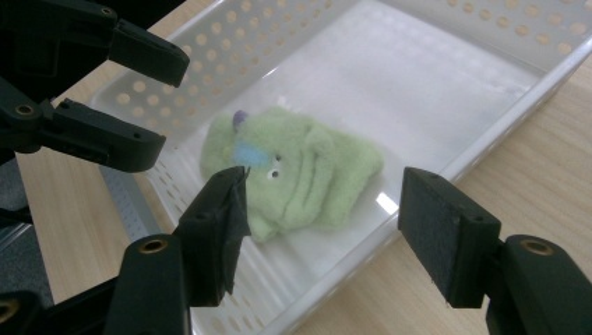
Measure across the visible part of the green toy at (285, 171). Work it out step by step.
True size ≈ 8.9 cm
Opposite edges: (257, 240), (308, 116)
Apparent size = √((308 − 257)² + (240 − 116)²) = 134 px
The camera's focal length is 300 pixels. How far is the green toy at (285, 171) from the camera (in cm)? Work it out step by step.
Distance = focal length × true size ÷ apparent size = 300 × 8.9 ÷ 134 = 19.9 cm
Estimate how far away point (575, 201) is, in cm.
18.0
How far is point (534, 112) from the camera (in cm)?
20.8
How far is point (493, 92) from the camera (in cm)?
22.0
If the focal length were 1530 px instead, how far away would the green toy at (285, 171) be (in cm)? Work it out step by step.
Distance = focal length × true size ÷ apparent size = 1530 × 8.9 ÷ 134 = 101.6 cm
